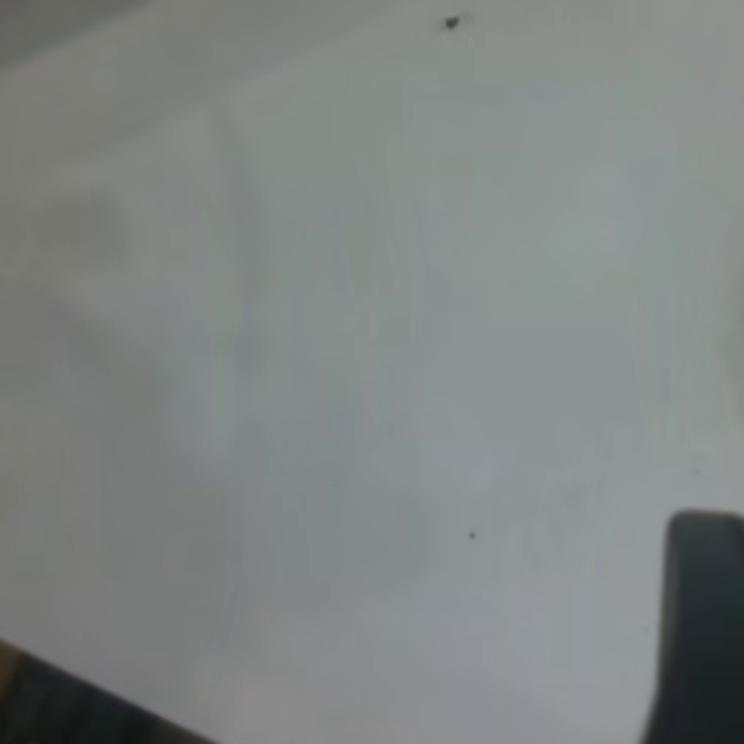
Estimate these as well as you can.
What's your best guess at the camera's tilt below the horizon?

70°

